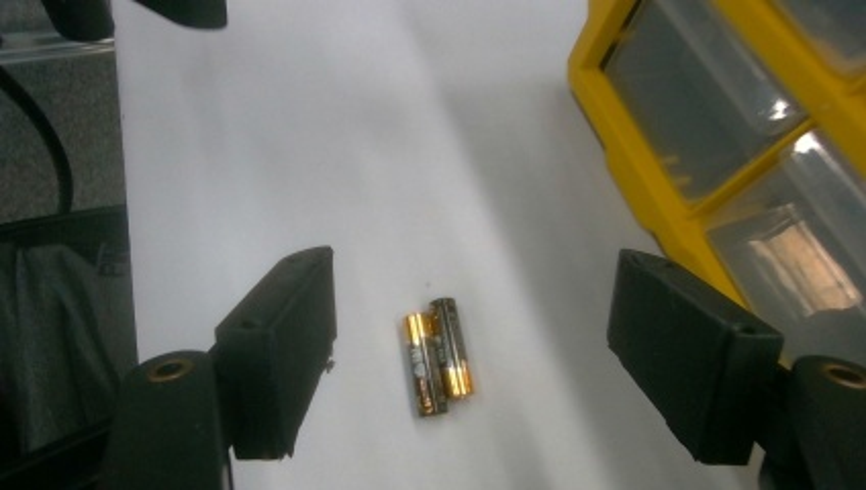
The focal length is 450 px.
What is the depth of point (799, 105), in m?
0.180
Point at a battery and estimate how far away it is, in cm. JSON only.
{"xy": [421, 339], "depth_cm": 21.2}
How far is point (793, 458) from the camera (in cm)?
6.2
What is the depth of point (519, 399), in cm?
21.8
